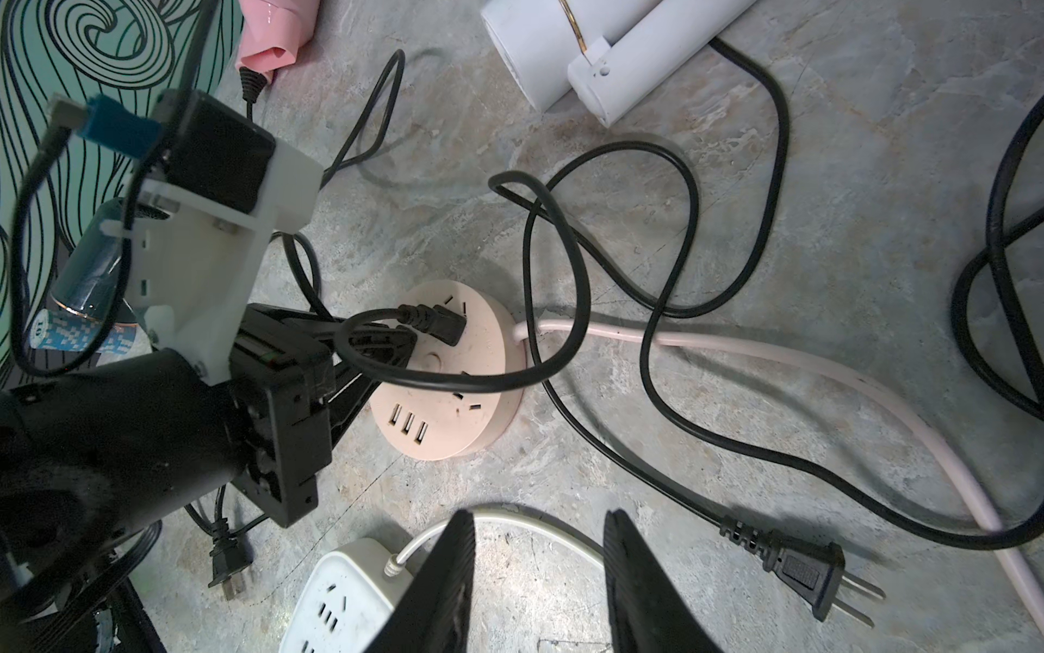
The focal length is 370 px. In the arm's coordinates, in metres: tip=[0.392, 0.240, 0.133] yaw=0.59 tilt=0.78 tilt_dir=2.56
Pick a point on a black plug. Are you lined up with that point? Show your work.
Black plug: pixel (440, 322)
Going straight down, the gripper lands at: (612, 472)
Gap right in the picture ≈ -0.094 m
Gap up in the picture ≈ 0.080 m
Picture right, in the arm's axes = (cos(yaw), sin(yaw)) = (cos(0.59), sin(0.59)) = (0.831, 0.556)
Picture up, in the arm's axes = (-sin(yaw), cos(yaw)) = (-0.556, 0.831)
Move = gap right × picture right + gap up × picture up = -0.094 × (0.831, 0.556) + 0.080 × (-0.556, 0.831) = (-0.123, 0.014) m
New position = tip + move = (0.392, 0.240) + (-0.123, 0.014) = (0.269, 0.254) m
Length of the move = √((-0.123)² + 0.014²) = 0.124 m
Lined up (within 0.02 m)? 0.124 ≥ 0.02, so no
